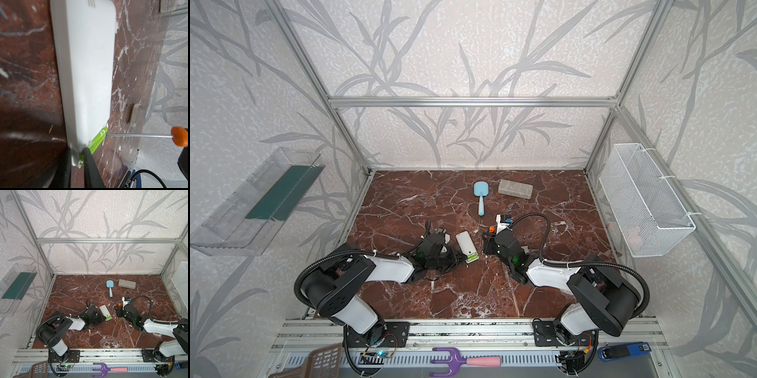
Is the orange-and-black screwdriver near (180, 136) further back in the scene than the white remote control near (83, 65)? (yes/no)
yes
between point (128, 89) and point (166, 11) which is further from camera
Point (166, 11) sits farther back.
How distant is the orange-and-black screwdriver near (180, 136) from the white remote control near (83, 65)?
Somewhere around 11.6 centimeters.
Depth to point (128, 92), please.
The depth is 22.9 centimeters.
which of point (51, 160) and point (112, 149) does the camera see from farther away
My answer is point (112, 149).
Which lies at the greater depth: point (127, 73) or point (49, 167)?
Point (127, 73) lies farther out.
